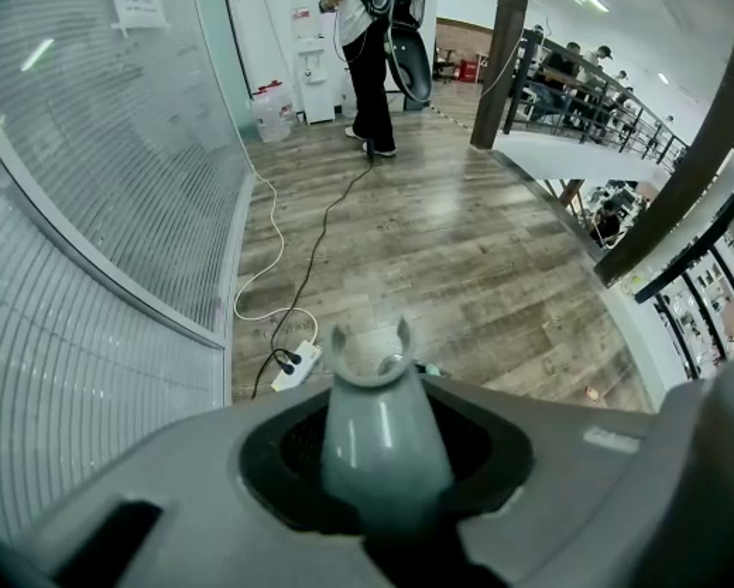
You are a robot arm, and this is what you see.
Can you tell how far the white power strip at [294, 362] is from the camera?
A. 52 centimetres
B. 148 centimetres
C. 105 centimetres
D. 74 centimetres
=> D.
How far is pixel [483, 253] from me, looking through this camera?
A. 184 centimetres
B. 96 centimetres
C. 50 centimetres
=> B.
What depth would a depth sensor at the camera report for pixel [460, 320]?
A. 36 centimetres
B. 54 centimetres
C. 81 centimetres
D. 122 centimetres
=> C.
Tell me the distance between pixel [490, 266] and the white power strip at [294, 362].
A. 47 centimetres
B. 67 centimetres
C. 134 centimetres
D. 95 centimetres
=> D.
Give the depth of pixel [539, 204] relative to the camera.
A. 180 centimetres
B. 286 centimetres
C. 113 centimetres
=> C.
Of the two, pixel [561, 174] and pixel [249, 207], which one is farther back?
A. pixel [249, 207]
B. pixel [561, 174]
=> B.
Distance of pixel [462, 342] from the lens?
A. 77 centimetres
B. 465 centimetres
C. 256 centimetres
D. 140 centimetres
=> A.
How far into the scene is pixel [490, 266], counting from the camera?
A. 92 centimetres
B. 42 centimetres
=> A.
